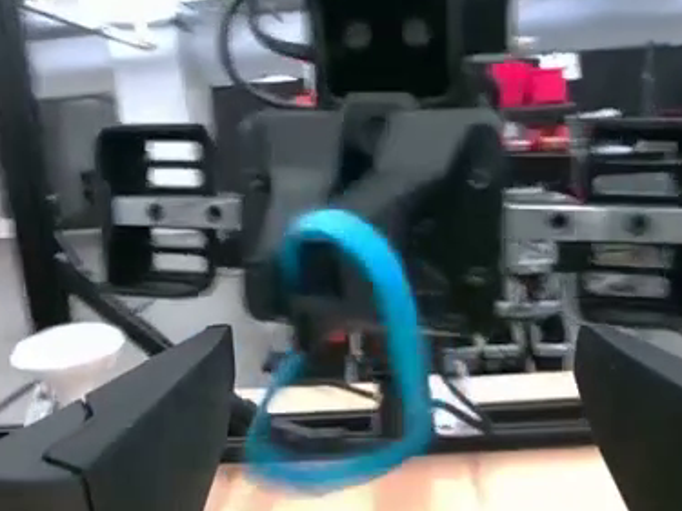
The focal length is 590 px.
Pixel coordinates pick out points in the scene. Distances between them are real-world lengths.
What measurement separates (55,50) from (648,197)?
5.449 meters

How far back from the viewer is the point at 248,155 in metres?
0.163

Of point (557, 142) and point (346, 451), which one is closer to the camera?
point (346, 451)

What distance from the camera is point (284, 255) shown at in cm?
10.1

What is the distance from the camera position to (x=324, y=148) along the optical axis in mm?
153

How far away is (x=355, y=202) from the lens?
0.126m

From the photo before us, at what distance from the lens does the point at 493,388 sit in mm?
724

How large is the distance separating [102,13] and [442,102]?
5258 mm

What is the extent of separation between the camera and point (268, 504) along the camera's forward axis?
0.554 metres

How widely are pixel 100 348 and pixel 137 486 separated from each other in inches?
20.20

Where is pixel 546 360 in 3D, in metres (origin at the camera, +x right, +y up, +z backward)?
(0.790, -0.405, -2.244)

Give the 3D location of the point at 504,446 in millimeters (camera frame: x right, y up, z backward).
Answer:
(169, -197, -605)

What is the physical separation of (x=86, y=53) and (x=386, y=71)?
530.7cm

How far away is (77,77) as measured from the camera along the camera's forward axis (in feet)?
15.746

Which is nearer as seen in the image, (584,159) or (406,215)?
(406,215)

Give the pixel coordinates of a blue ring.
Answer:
(348, 346)

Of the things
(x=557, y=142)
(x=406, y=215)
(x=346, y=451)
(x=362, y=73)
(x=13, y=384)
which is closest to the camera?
(x=406, y=215)

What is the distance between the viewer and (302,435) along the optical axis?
0.625 metres
